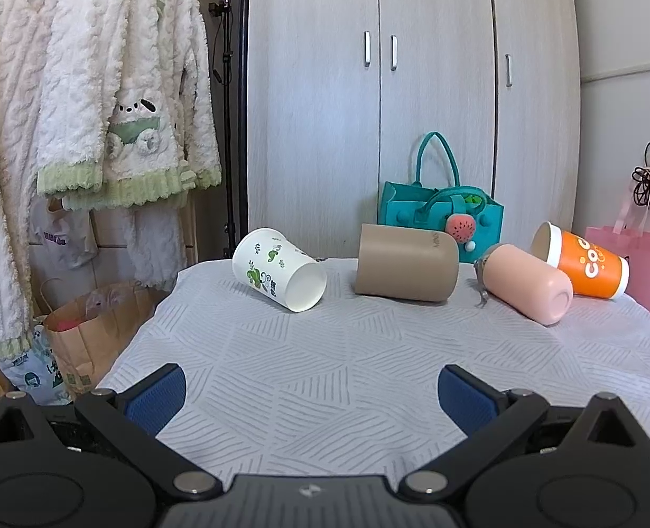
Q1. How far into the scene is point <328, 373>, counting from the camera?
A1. around 0.280 meters

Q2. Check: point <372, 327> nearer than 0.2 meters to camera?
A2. no

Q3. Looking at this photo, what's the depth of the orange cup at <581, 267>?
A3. around 0.413 meters

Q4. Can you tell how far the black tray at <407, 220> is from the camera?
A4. The camera can't see the black tray from here.

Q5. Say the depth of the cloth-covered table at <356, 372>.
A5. around 0.279 meters

